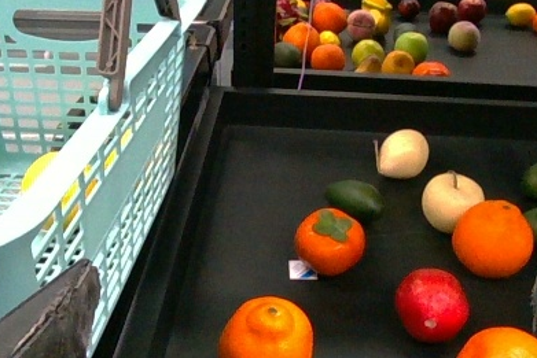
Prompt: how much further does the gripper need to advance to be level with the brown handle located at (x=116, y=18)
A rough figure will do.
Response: 22 centimetres.

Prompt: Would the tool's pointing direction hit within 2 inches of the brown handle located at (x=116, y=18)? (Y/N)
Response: N.

